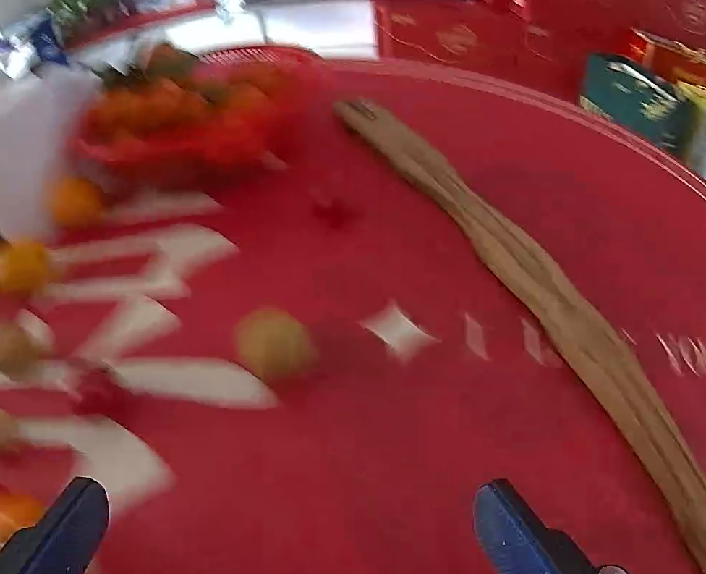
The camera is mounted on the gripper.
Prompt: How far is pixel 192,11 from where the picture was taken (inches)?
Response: 51.1 inches

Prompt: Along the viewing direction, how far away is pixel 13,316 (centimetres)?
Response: 20.5 centimetres

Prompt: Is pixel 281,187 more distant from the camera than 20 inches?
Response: no

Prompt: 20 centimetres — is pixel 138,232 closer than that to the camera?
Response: no

